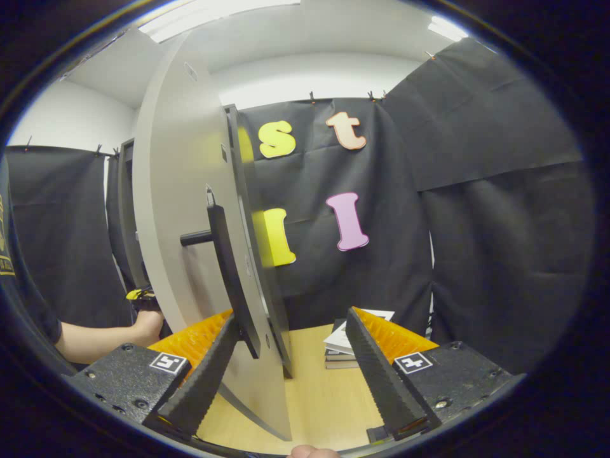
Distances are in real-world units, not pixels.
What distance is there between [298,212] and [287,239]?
166 millimetres

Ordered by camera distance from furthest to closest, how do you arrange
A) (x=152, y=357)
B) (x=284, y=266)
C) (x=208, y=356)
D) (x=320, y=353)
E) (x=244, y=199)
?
1. (x=284, y=266)
2. (x=320, y=353)
3. (x=244, y=199)
4. (x=208, y=356)
5. (x=152, y=357)

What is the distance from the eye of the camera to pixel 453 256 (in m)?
0.806

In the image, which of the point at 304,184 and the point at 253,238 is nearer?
the point at 253,238

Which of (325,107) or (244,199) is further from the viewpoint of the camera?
(325,107)

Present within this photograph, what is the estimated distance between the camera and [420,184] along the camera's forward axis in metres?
0.943

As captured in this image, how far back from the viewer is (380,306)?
0.968m

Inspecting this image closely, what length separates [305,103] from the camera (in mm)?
1061

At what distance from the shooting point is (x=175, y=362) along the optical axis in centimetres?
5.7

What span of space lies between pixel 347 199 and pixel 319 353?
0.800 meters

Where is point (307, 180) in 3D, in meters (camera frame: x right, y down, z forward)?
(0.017, -0.287, 1.037)

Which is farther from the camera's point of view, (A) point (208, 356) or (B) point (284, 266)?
(B) point (284, 266)

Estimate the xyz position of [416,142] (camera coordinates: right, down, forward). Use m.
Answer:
(0.602, -0.525, 0.881)

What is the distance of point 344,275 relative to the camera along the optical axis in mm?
977

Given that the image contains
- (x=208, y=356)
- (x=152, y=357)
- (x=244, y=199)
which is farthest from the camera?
(x=244, y=199)

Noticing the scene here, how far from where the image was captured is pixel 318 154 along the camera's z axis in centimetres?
103.0

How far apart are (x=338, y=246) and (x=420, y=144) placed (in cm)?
75.3

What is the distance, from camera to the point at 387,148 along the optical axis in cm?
100.8

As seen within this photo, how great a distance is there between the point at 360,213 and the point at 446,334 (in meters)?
0.982

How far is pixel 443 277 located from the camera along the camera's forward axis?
875mm

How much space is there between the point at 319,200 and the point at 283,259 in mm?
379

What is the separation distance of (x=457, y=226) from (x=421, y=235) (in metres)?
0.230

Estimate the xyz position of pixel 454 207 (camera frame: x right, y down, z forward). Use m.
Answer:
(0.700, -0.121, 0.765)
